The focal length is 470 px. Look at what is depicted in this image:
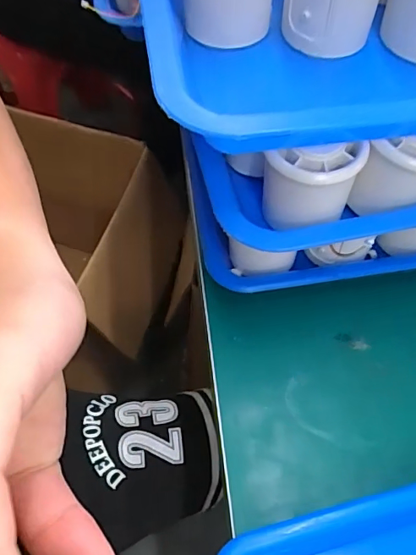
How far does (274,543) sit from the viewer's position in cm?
23.6

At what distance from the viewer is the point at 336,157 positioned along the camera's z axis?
0.864ft

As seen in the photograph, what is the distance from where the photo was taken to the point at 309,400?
30.7 centimetres

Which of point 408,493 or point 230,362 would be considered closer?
point 408,493

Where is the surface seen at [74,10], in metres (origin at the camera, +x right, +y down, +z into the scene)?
(-0.255, -0.504, 1.024)

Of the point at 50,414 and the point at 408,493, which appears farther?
the point at 408,493

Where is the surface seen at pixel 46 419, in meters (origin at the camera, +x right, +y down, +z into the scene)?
(-0.059, 0.053, 0.169)

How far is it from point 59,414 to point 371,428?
0.211m

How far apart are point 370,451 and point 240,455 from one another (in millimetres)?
86

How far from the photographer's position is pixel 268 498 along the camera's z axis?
270mm

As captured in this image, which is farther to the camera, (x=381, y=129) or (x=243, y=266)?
(x=243, y=266)

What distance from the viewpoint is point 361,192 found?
29.7 centimetres

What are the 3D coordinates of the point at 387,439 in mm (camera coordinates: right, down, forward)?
(120, 109, 295)

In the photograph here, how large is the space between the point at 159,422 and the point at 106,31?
0.880 metres

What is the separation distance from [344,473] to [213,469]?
0.250m

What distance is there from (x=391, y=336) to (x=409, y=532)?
13.5 centimetres

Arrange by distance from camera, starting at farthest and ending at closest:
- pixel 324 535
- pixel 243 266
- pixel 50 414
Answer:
pixel 243 266
pixel 324 535
pixel 50 414

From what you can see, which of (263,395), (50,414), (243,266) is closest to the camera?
(50,414)

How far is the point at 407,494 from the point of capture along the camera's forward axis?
245 millimetres

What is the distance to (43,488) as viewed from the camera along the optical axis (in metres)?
0.156

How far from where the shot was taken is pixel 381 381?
319mm

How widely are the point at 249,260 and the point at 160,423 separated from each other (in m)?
0.230

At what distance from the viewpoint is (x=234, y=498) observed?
272 mm
